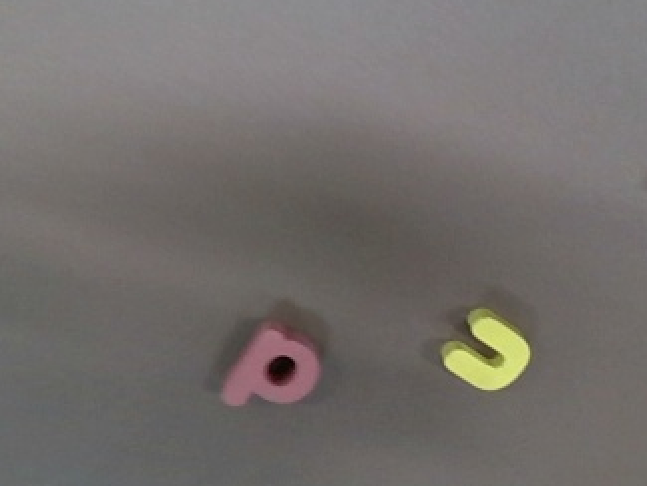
(1) Can you measure pixel <64, 142> to pixel <429, 321> in centimeters?
Solution: 13 centimeters
(2) need distance the pinkish-red letter at pixel <267, 361> to pixel <411, 293>
Measure in centimeters.
Solution: 5 centimeters
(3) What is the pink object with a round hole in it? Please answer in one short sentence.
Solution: It is a toy letter that resembles a lowercase "p".
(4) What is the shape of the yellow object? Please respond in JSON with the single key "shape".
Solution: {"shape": "U-shaped"}
(5) Is pixel <411, 293> out past 10 centimeters from the camera?
Solution: yep
(6) Given pixel <36, 479> and pixel <64, 142>, return the one closer to the camera.
Solution: pixel <64, 142>
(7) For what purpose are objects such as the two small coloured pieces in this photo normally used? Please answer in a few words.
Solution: Learning letters and spelling
